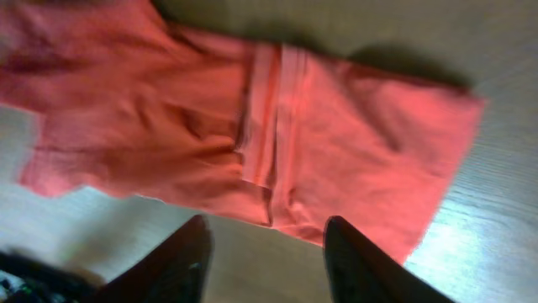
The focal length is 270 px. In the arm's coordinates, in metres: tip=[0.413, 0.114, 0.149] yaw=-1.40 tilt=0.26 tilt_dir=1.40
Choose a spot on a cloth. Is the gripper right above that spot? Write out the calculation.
Cloth: at (273, 135)
Going straight down, the gripper lands at: (307, 140)
Error right in the picture ~ -0.028 m
Error up in the picture ~ 0.001 m
Picture right, in the arm's axes = (cos(yaw), sin(yaw)) = (cos(-1.40), sin(-1.40)) = (0.170, -0.985)
Picture up, in the arm's axes = (-sin(yaw), cos(yaw)) = (0.985, 0.170)
Move = error right * picture right + error up * picture up = -0.028 * (0.170, -0.985) + 0.001 * (0.985, 0.170) = (-0.004, 0.028) m
New position = tip + move = (0.413, 0.114) + (-0.004, 0.028) = (0.409, 0.142) m
Length of the move = sqrt((-0.004)**2 + 0.028**2) = 0.028 m
Lined up (within 0.02 m)? 0.028 >= 0.02, so no
